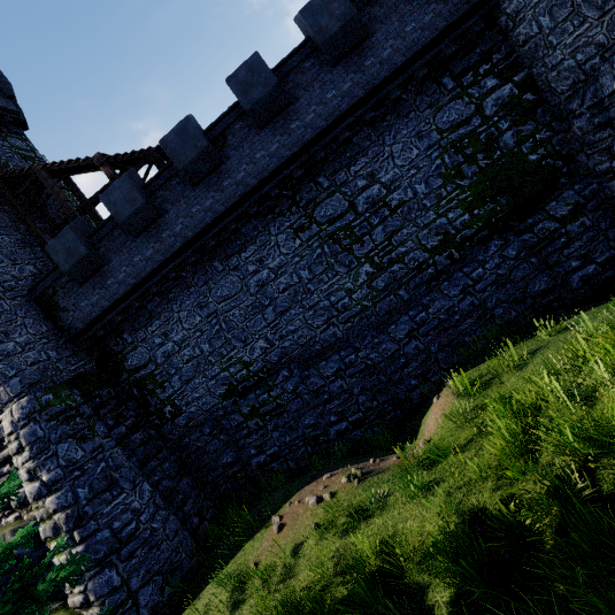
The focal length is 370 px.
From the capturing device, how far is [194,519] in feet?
44.5

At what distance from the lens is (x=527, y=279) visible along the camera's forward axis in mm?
12591

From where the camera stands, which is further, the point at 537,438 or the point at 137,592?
the point at 137,592

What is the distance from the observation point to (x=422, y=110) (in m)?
12.5

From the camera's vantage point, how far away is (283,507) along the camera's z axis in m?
10.5

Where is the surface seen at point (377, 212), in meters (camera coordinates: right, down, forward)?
(2.46, -3.39, 13.18)

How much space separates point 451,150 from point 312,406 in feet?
33.5

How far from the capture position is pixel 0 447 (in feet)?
38.9

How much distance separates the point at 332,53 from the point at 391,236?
240 inches

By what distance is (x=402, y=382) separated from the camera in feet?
43.9

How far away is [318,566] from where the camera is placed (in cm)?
730

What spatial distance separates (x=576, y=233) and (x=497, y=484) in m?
9.44

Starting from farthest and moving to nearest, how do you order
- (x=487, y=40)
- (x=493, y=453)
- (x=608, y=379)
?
(x=487, y=40)
(x=493, y=453)
(x=608, y=379)

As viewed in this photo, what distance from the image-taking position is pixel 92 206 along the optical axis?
1684 cm

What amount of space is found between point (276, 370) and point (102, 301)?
24.2ft

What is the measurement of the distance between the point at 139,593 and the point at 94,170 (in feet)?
54.3

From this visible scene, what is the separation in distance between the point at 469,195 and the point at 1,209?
63.0 ft

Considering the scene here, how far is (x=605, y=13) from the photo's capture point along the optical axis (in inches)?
368

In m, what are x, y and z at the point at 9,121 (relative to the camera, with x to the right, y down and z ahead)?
(-15.99, -10.00, 18.88)

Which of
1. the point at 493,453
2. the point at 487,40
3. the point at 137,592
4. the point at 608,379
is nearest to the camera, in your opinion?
the point at 608,379

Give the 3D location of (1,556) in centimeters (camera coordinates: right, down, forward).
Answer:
(-537, 437, 618)

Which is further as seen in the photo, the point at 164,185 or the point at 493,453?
the point at 164,185
